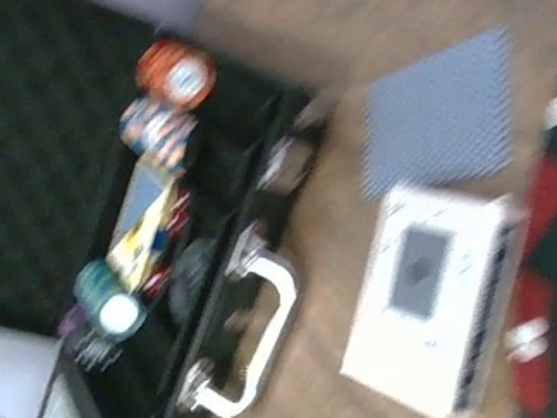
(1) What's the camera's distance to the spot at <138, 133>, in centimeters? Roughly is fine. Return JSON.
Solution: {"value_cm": 52}
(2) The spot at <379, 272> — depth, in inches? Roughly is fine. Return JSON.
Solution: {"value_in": 12}
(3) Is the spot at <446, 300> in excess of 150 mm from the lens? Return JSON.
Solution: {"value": true}
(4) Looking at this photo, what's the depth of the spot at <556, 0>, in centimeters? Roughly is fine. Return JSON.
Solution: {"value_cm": 29}
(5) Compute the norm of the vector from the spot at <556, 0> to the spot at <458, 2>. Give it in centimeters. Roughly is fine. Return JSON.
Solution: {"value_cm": 6}
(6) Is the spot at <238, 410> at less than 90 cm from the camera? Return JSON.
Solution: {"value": true}
